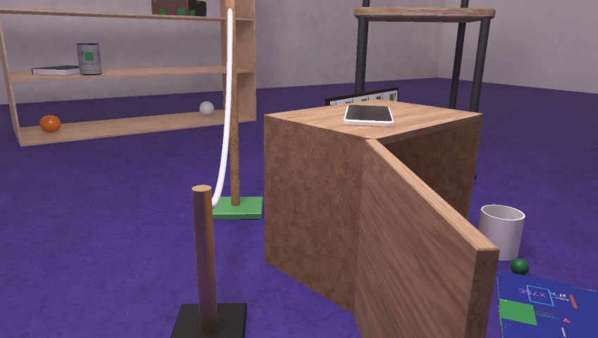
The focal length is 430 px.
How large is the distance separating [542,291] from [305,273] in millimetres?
351

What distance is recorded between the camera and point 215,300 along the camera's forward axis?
529 millimetres

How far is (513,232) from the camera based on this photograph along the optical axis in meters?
0.739

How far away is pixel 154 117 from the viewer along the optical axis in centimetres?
193.5

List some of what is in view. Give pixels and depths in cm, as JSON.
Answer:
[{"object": "phone", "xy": [368, 116], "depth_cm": 62.1}, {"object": "mug", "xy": [502, 229], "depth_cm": 73.9}, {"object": "ball", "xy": [520, 267], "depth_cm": 69.4}]

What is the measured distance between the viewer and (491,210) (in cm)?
79.9

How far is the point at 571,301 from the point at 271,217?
453mm

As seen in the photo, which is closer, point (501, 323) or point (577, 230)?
point (501, 323)

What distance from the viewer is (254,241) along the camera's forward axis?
2.653 feet

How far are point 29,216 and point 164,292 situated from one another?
1.474 feet

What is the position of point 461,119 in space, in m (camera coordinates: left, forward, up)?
(-0.249, 0.663, 0.076)

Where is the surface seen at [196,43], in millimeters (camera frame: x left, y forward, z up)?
(659, 2781, 808)

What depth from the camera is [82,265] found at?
0.713m

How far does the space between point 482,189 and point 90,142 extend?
49.98 inches

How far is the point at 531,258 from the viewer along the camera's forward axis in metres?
0.762

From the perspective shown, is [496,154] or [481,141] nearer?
[496,154]

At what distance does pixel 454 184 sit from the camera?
2.497ft

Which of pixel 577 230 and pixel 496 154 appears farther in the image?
pixel 496 154
